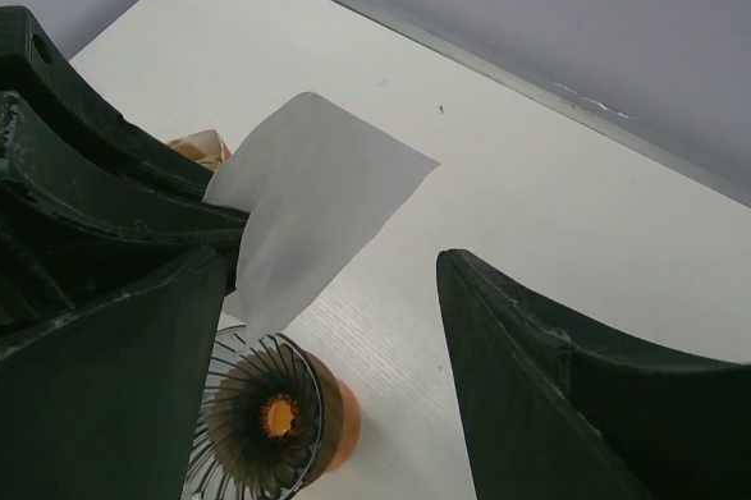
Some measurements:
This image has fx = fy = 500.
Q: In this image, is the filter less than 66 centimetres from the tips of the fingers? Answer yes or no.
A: yes
